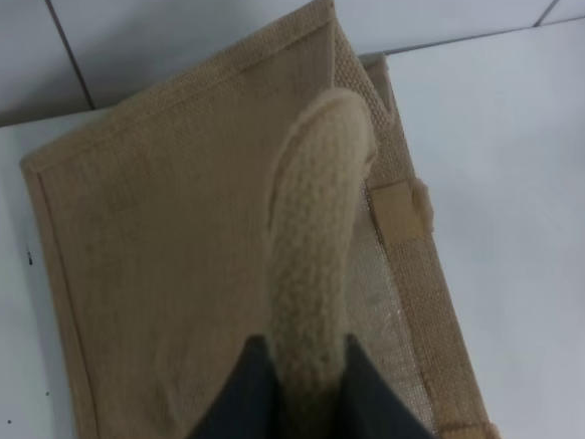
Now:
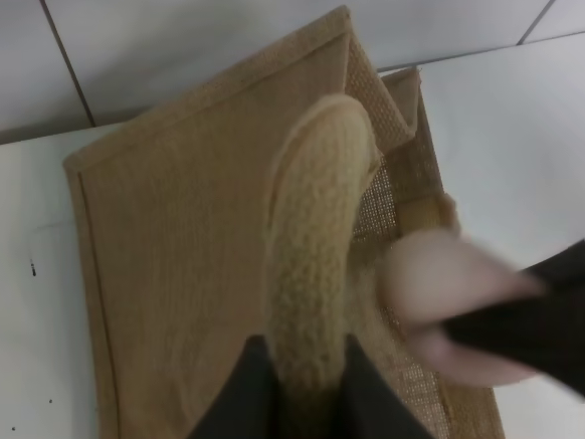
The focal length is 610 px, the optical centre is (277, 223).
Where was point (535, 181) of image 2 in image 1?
[548, 170]
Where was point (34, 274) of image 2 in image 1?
[31, 264]
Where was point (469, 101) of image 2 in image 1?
[481, 86]
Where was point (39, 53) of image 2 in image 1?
[34, 34]
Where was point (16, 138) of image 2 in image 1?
[12, 120]
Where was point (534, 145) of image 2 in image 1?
[547, 132]
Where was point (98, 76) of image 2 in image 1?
[95, 58]
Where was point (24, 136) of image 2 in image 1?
[20, 118]
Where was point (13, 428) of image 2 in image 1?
[9, 419]
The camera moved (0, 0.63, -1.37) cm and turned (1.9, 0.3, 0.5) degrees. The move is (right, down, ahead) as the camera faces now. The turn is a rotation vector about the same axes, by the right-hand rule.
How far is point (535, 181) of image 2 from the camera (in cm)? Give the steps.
In image 1: (548, 170)
Lens distortion: small
Corrected for the turn = (548, 170) rotated by (-1.9, -0.3, -0.5) degrees = (543, 188)
Disparity in x = 543 - 535 = 8 px, too small to triangulate
Depth ~ 47.8 cm
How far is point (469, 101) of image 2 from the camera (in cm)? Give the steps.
In image 1: (481, 86)
Lens distortion: small
Corrected for the turn = (481, 86) rotated by (-1.9, -0.3, -0.5) degrees = (475, 106)
Disparity in x = 475 - 469 = 6 px, too small to triangulate
Depth ~ 49.2 cm
